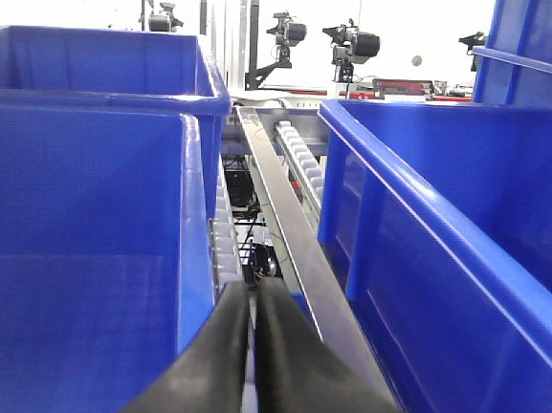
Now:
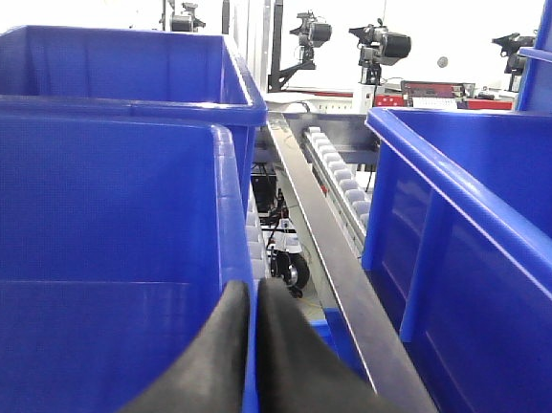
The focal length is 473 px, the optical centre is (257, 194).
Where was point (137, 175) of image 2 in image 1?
[115, 158]
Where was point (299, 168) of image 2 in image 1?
[268, 158]
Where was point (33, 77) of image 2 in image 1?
[17, 73]
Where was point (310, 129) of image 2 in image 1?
[281, 123]
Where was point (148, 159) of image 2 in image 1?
[125, 144]
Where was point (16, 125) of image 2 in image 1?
[6, 114]
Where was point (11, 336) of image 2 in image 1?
[4, 301]
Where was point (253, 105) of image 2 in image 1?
[218, 97]
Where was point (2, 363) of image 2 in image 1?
out of view
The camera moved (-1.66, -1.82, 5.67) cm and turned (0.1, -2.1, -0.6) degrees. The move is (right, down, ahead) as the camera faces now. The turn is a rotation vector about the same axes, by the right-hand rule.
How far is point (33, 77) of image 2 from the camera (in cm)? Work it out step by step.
Same point in image 1: (17, 73)
Lens distortion: small
Without the rotation = (17, 73) rotated by (-0.1, 2.1, 0.6) degrees = (40, 74)
Disparity in x = 40 - 33 = 7 px, too small to triangulate
Estimated depth: about 78.6 cm
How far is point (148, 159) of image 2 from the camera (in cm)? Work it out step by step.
Same point in image 1: (125, 144)
Lens distortion: small
Without the rotation = (125, 144) rotated by (-0.1, 2.1, 0.6) degrees = (144, 144)
Disparity in y = 144 - 159 = -15 px
Pixels from centre = 144 - 194 = -50 px
Depth = (focal length * move down - pixels from centre * move ahead) / disparity = (473 * (-1.82) - (-50) * 5.67) / (-15) = (-860.86 - (-283.5)) / (-15) = -577.36 / (-15) = 38.5 cm
